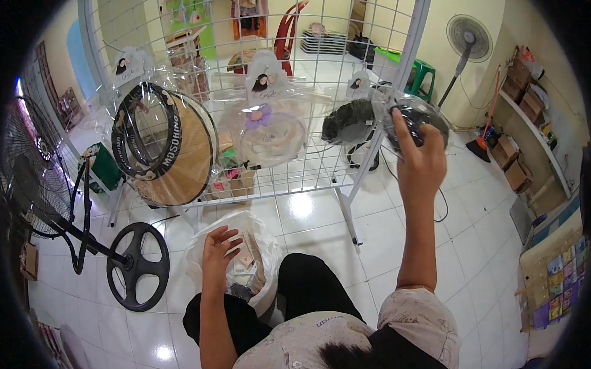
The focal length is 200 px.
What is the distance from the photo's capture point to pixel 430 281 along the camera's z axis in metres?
0.284

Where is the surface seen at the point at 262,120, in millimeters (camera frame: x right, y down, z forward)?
(-51, -99, 290)

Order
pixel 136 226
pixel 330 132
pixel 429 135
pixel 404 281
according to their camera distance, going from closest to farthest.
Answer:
pixel 429 135
pixel 404 281
pixel 330 132
pixel 136 226

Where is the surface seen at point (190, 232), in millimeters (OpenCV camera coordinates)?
(-481, 217, 774)

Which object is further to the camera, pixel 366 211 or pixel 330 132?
pixel 366 211

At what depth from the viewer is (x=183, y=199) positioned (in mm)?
359

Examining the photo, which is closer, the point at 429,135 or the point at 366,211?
the point at 429,135

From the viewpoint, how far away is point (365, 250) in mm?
802

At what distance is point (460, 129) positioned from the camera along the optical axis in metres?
1.459

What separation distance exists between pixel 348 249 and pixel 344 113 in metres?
0.598

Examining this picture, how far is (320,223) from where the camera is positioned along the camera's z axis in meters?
0.882

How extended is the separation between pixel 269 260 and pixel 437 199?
3.292 ft

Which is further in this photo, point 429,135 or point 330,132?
point 330,132

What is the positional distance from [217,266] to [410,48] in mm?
623

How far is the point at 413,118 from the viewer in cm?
24.2

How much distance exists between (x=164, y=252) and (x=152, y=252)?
71mm

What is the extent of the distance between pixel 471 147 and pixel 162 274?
2524 mm

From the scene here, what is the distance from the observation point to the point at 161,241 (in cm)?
75.8

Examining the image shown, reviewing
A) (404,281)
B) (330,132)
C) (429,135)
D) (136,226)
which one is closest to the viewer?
(429,135)

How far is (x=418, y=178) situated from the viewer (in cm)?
23.6

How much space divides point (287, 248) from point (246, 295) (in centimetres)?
27.3

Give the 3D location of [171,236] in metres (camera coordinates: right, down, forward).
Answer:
(-0.599, 0.249, 0.779)

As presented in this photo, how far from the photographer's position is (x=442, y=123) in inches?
9.68
